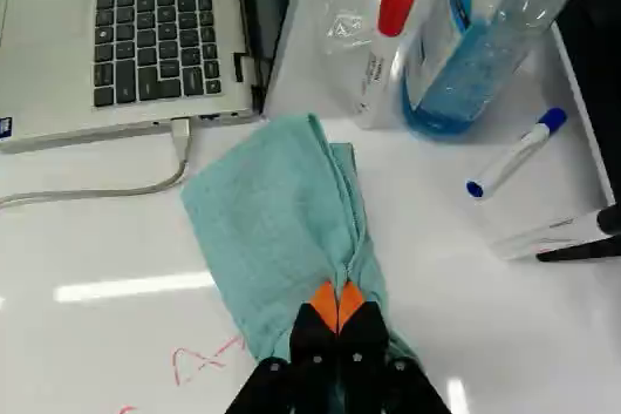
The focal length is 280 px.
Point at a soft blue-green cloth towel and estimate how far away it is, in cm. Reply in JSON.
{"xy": [275, 210], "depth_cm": 18.9}
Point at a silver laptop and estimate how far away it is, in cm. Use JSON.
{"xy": [115, 43], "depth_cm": 23.7}
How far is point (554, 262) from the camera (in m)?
0.242
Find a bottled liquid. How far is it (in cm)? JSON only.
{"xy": [497, 2], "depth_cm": 14.8}
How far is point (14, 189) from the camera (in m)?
0.219
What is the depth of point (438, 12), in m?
0.178
